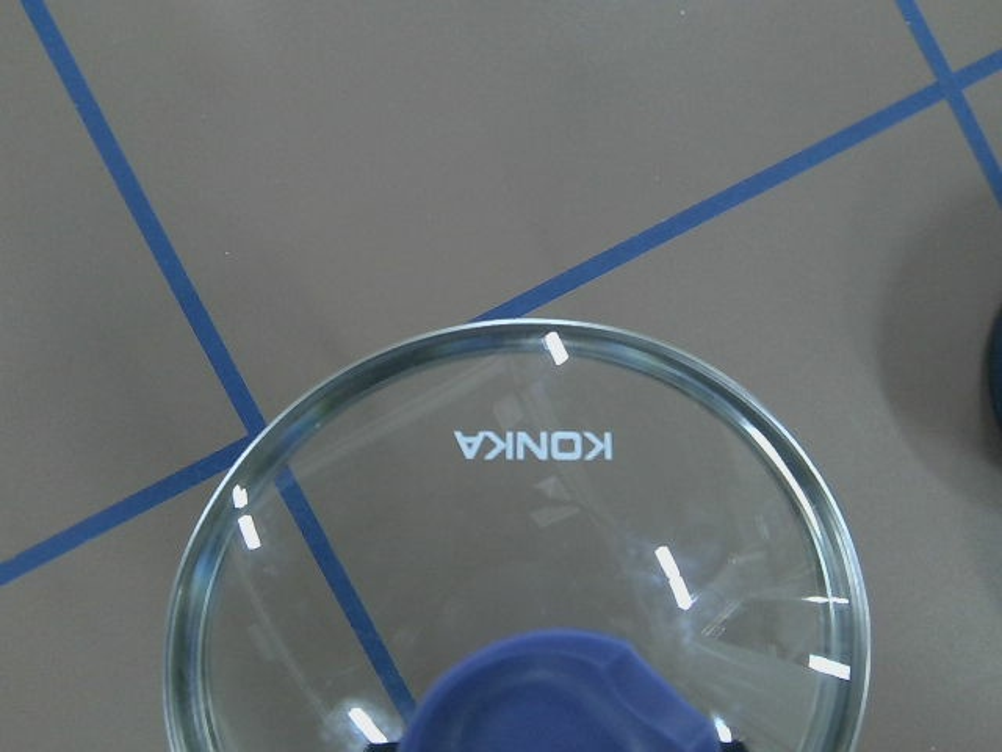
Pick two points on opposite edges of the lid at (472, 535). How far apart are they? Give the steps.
Actual size: about 18.7 cm
Edge pixels: (193, 535), (847, 535)
Apparent size = 847 - 193 = 654 px
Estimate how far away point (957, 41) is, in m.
0.385
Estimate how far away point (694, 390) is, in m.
0.215
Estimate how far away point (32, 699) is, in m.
0.353
